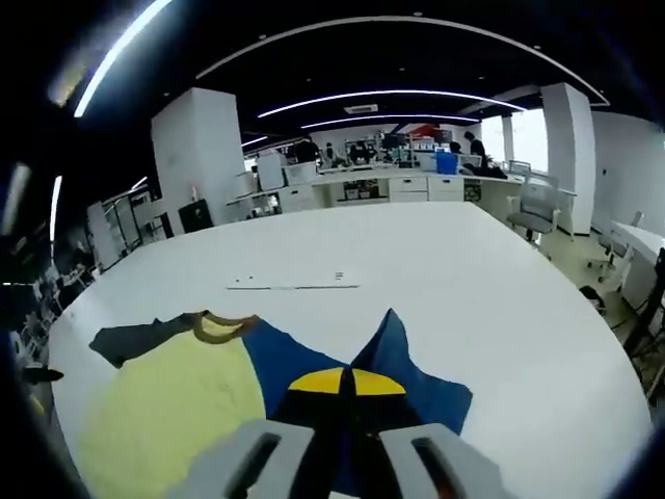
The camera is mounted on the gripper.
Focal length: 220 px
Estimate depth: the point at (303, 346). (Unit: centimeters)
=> Around 27 cm.
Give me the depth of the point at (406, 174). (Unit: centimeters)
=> Around 219 cm.
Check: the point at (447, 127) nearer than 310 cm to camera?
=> no
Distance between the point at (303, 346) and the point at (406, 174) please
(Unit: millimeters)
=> The distance is about 2338 mm.
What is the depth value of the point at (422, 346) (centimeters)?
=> Around 24 cm.
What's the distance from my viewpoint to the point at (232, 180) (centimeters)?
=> About 225 cm from the camera.
